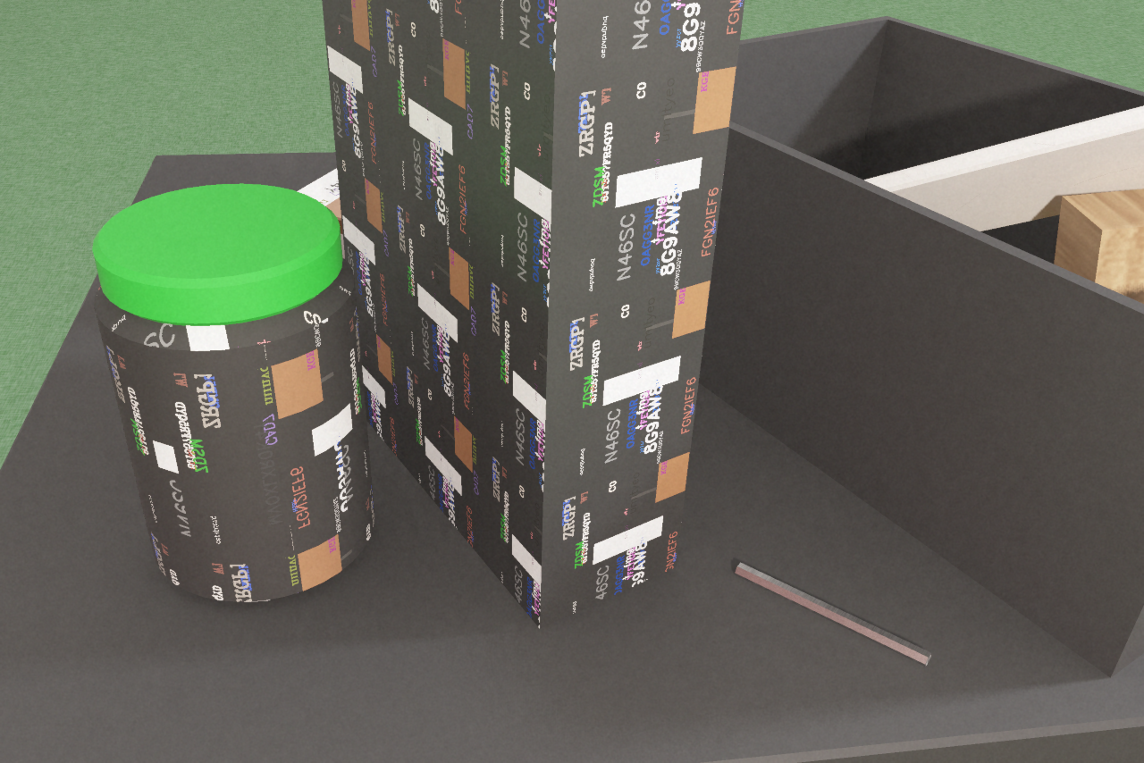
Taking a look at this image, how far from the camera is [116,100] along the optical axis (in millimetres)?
2722

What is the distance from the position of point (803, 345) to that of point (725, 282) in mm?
48

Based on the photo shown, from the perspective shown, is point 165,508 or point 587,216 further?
point 165,508

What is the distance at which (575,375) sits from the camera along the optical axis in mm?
301

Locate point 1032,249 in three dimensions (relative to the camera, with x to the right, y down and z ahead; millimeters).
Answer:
(236, -67, 539)

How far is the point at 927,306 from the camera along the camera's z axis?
1.180 feet

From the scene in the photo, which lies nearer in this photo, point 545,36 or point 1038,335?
point 545,36

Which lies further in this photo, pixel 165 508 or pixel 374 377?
pixel 374 377

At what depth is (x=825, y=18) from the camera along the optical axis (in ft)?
12.20

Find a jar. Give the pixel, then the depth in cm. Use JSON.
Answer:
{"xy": [239, 386], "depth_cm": 30.3}

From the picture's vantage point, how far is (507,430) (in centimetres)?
32.7

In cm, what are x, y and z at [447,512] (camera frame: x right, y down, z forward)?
(-4.6, 4.9, 39.3)

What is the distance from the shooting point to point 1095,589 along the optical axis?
0.34 metres

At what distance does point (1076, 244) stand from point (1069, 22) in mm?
3935

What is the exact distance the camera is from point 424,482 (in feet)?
1.33

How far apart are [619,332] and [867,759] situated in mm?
148

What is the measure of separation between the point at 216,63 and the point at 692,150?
119.88 inches

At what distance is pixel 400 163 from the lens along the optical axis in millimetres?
340
